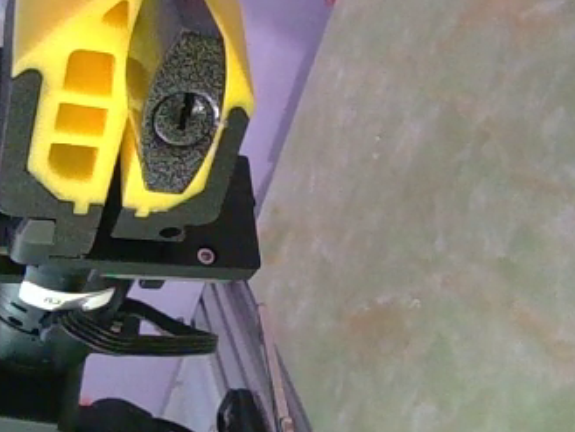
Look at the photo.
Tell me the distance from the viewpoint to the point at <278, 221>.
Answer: approximately 0.584 m
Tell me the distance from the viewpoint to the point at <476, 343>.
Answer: approximately 0.298 m
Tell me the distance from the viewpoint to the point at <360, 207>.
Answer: approximately 0.439 m
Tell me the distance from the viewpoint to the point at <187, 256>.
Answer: approximately 0.194 m
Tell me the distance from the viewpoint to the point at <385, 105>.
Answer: approximately 0.443 m
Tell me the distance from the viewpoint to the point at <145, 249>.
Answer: approximately 0.188 m
